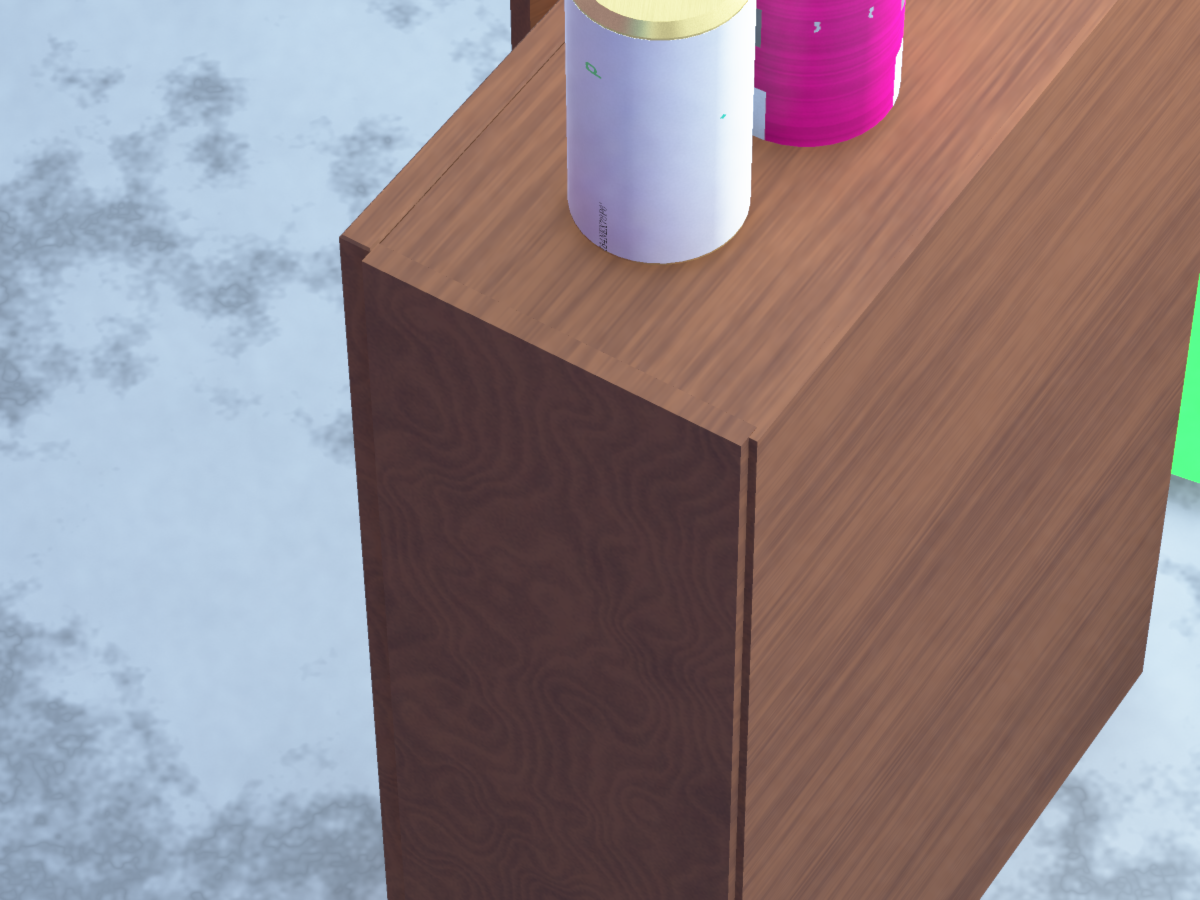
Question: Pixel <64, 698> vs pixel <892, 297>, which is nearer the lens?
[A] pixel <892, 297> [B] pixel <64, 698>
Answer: A

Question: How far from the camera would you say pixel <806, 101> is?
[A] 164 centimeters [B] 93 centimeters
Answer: A

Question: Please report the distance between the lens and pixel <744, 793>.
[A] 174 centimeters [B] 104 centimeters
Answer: A

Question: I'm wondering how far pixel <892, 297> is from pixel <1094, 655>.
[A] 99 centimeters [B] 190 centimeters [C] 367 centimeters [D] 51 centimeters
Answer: D

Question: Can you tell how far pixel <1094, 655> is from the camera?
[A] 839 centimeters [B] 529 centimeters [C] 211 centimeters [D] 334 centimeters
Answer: C

